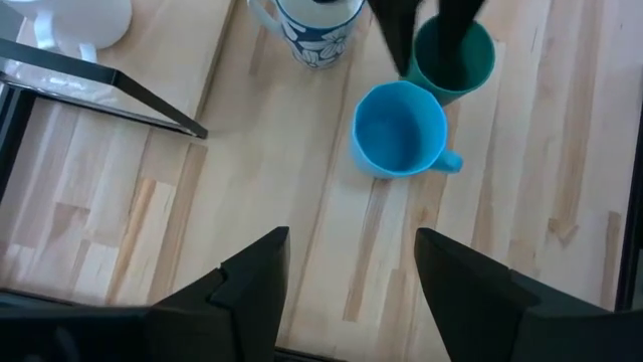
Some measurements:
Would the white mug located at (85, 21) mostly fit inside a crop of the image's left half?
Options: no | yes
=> yes
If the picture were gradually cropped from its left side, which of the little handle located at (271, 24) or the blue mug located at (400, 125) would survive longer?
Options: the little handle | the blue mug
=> the blue mug
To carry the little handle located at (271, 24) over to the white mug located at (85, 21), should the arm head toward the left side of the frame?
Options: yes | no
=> yes
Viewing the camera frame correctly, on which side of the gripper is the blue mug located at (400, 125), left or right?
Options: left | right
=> right
